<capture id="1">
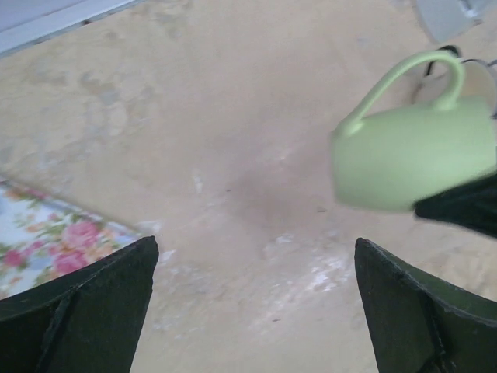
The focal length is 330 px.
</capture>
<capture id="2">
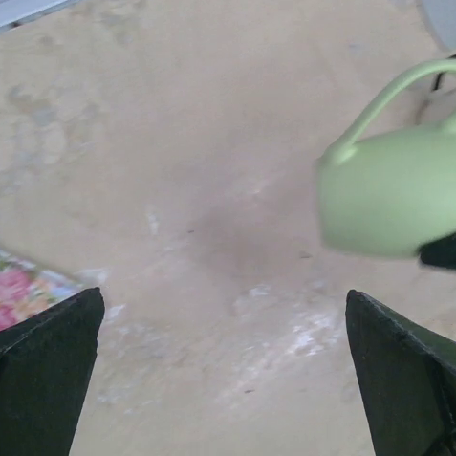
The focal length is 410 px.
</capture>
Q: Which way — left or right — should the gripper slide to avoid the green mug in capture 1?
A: left
